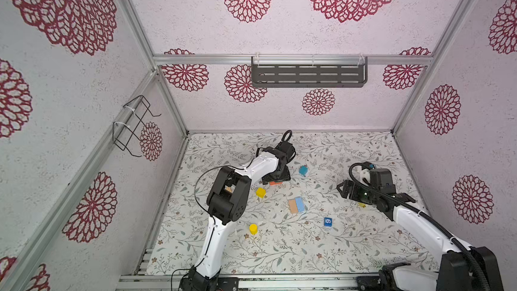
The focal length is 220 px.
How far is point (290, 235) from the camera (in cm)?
87.5
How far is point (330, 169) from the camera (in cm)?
108.0
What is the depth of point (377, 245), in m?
0.852
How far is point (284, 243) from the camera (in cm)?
85.6
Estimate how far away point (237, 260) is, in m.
0.820
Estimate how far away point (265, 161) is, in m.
0.701
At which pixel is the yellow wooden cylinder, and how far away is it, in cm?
(253, 228), 86.8 cm
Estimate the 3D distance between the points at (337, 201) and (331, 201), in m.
0.025
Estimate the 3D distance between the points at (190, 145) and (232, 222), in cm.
72.6
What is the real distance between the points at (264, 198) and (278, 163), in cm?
28.5
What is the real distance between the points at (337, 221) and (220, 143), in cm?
70.5
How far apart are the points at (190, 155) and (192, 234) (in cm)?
41.7
